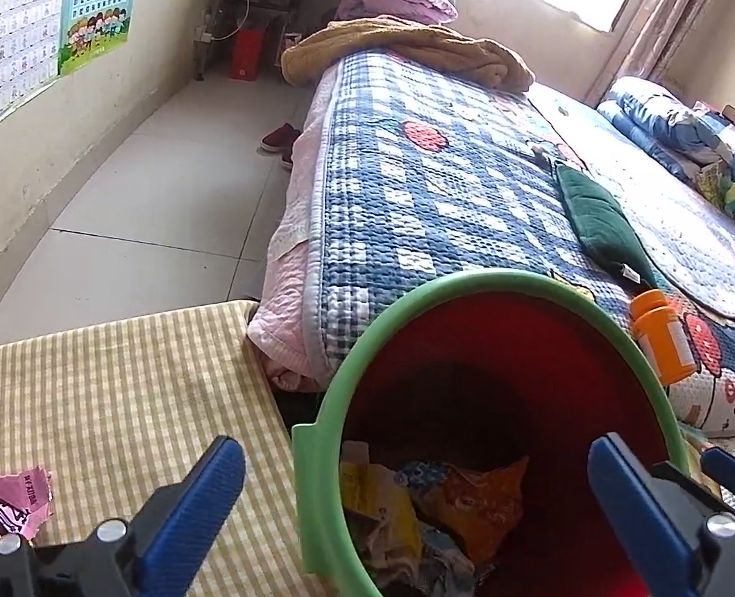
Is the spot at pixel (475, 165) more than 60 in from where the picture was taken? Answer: no
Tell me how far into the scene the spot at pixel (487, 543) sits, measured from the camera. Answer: About 13.0 in from the camera.
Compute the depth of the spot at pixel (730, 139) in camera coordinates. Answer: It's roughly 60.1 in from the lens.
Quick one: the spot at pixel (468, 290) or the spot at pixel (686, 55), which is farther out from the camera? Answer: The spot at pixel (686, 55) is deeper.
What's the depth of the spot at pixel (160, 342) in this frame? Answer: About 12.5 in.
